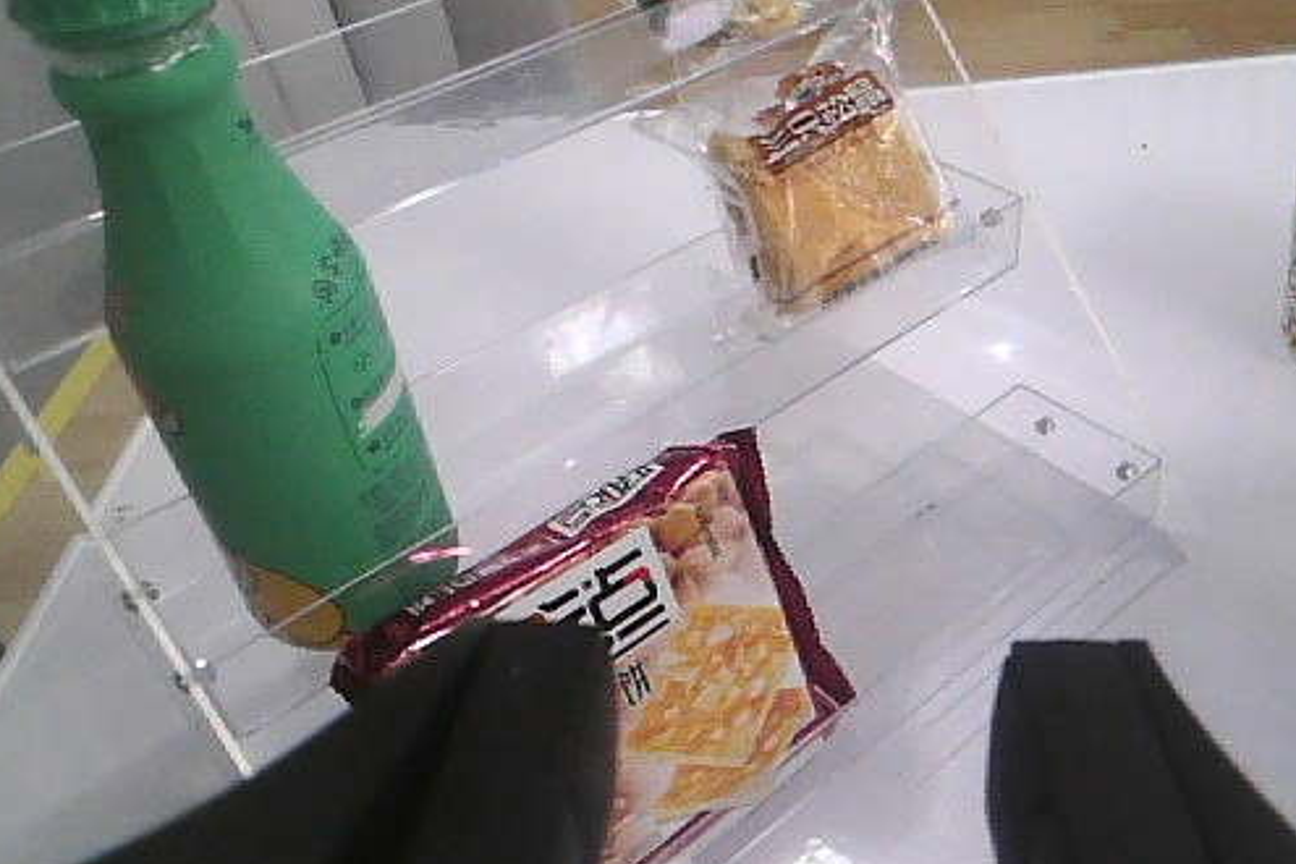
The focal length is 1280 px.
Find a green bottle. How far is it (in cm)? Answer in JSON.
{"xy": [247, 323], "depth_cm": 32.1}
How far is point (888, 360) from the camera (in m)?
0.65
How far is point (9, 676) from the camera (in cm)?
52.8
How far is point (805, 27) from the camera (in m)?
0.50
